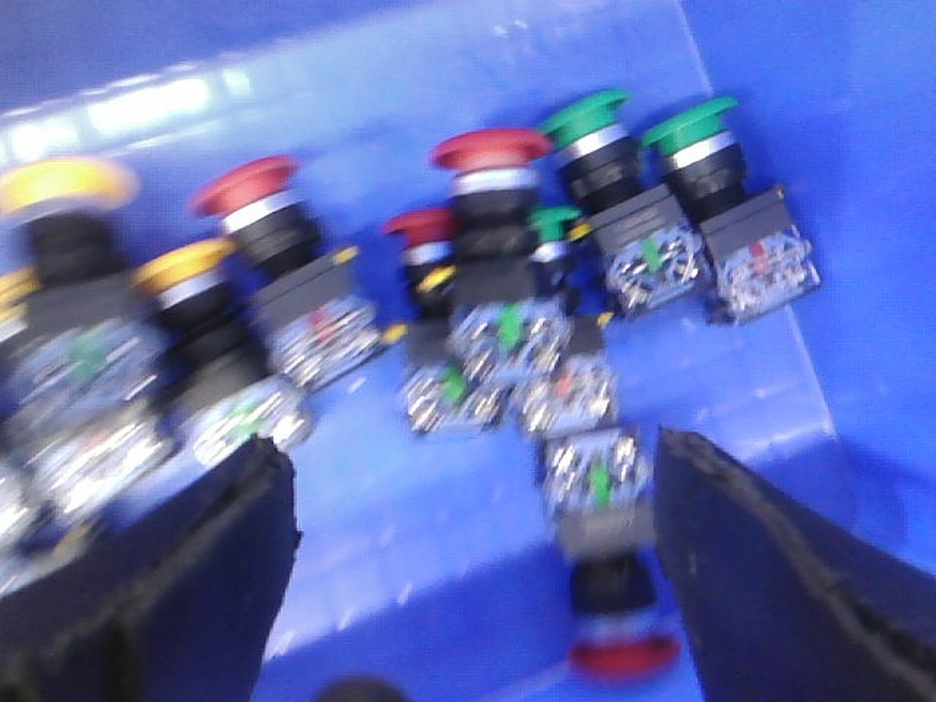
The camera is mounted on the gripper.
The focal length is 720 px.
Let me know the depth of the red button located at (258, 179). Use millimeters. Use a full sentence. The image puts the red button located at (258, 179) at a depth of 237 mm.
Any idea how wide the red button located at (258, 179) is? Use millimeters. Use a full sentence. A grasp on the red button located at (258, 179) requires a jaw opening of about 11 mm.
